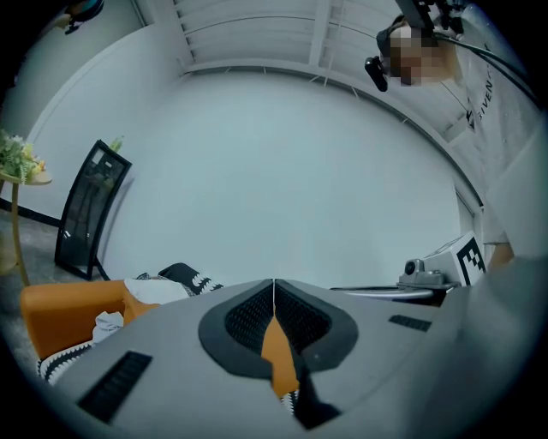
the spot at pixel (177, 150) depth (from camera):
80.0 cm
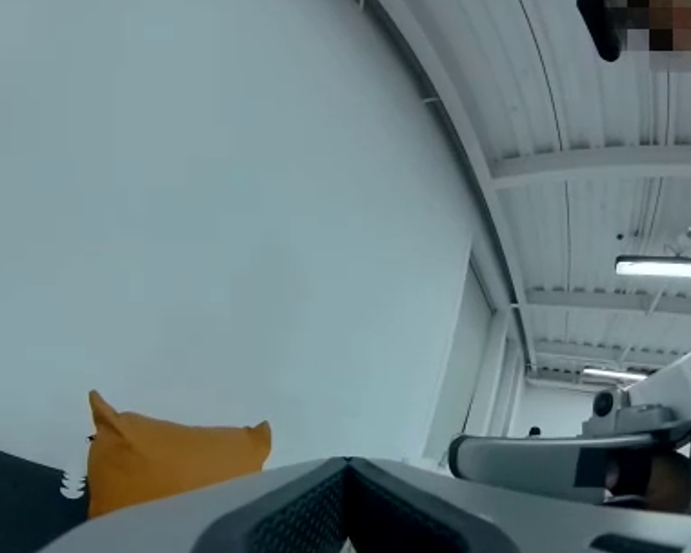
the spot at pixel (455, 399) depth (from camera):
220.9 cm
